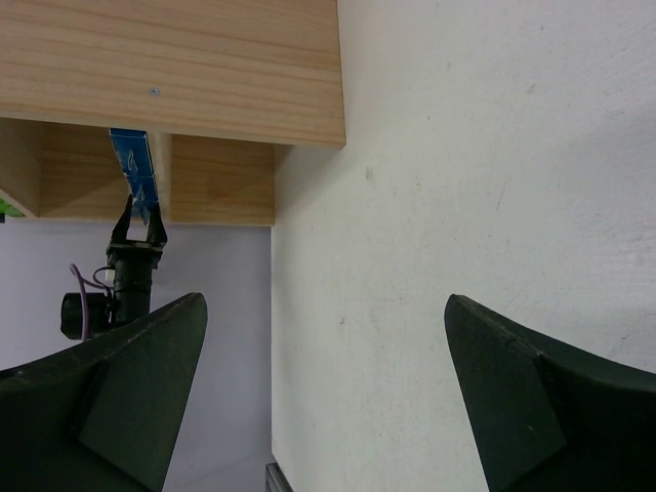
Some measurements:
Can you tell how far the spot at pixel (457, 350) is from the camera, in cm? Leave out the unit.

13.4

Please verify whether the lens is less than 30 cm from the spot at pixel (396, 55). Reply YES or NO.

NO

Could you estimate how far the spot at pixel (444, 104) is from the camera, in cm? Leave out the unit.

29.0

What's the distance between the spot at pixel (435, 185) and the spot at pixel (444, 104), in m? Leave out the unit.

0.058

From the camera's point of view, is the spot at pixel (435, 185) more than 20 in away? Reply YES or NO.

NO

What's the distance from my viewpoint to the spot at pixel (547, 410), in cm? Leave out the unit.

7.8

